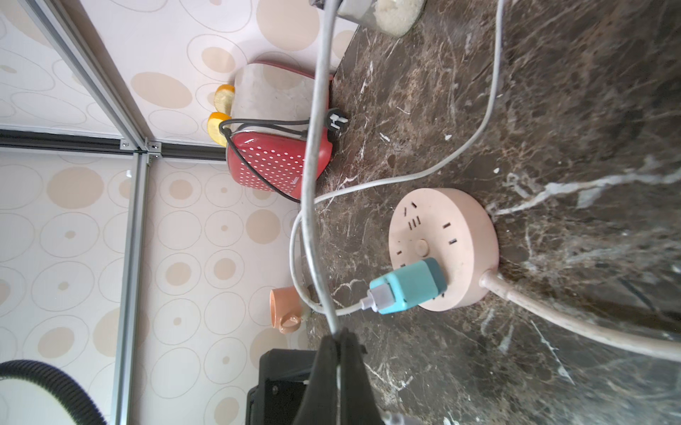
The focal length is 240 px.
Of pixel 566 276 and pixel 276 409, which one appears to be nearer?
pixel 566 276

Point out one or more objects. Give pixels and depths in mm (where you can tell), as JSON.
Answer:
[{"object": "white cable", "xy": [313, 154]}, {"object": "pink socket hub", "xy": [460, 236], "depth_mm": 177}]

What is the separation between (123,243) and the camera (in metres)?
0.608

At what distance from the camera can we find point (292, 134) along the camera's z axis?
428 mm

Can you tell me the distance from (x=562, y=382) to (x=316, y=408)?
175 millimetres

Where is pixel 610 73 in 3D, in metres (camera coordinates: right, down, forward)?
(0.144, -0.069, 0.126)

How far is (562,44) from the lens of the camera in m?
0.144

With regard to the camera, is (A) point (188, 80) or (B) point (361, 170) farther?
(A) point (188, 80)

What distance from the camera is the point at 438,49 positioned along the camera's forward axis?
0.230 metres

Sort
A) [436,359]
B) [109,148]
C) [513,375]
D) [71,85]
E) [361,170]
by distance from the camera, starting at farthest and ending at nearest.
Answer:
[109,148] > [71,85] > [361,170] > [436,359] > [513,375]

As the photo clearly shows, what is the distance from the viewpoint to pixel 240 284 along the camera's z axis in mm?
693

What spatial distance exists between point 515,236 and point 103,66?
692 mm

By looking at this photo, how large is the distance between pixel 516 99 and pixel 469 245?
10.2 cm

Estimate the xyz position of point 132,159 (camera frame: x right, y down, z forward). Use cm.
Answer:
(-56.3, -13.2, 64.6)

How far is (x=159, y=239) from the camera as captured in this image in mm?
642

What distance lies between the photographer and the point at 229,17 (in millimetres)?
389

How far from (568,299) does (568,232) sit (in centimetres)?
3.8

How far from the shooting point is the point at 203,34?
41.0 cm
